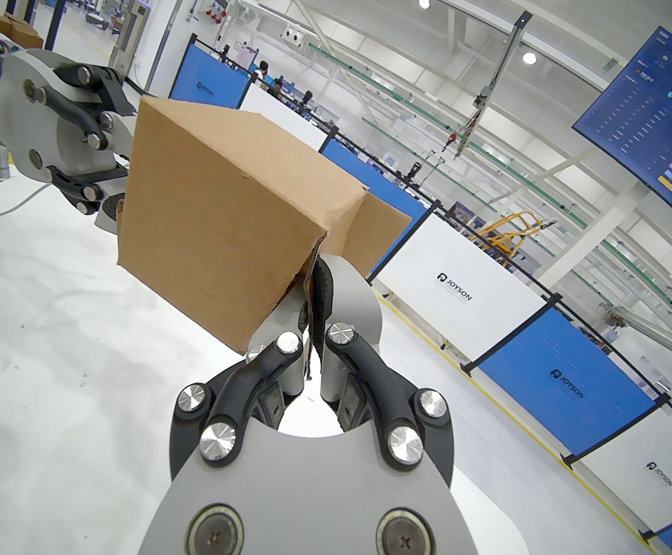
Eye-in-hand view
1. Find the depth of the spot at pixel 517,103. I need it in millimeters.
Roughly 3995 mm
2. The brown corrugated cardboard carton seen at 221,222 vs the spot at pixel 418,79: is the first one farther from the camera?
No
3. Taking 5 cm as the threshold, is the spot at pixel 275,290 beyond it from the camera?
Yes
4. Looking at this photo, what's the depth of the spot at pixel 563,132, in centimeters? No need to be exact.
Roughly 390 cm
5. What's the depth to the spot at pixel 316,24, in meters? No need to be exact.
Roughly 4.71 m
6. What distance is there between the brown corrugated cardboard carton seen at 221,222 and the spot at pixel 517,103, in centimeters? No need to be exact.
Roughly 577 cm
